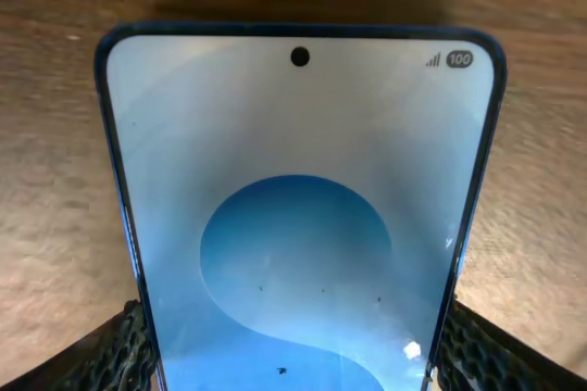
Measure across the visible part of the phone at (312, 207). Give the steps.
Actual size: about 7.2 cm
Edge pixels: (121, 205), (473, 210)
Size in the image = sqrt((473 - 121)^2 + (210 - 205)^2) = 352 px
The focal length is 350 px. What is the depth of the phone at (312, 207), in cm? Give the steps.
Depth = focal length * actual size / size in the image = 350 * 7.2 / 352 = 7.2 cm
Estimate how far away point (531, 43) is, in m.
0.08
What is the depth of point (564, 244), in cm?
9.9
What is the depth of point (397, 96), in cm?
6.3
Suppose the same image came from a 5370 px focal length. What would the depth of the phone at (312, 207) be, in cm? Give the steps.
Depth = focal length * actual size / size in the image = 5370 * 7.2 / 352 = 109.8 cm
